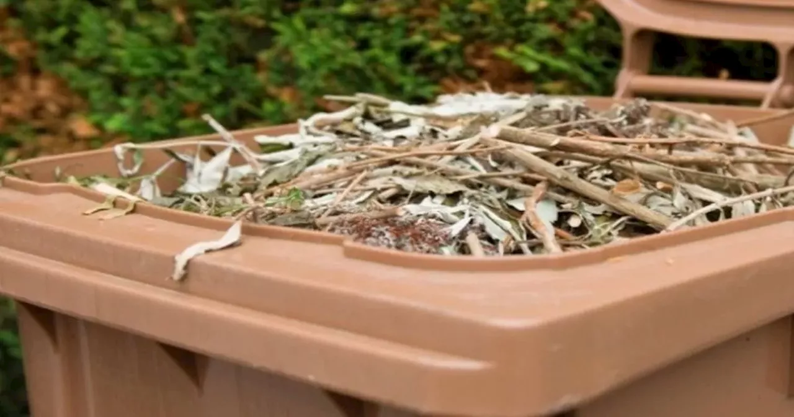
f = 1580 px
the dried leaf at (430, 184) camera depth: 150.9 cm
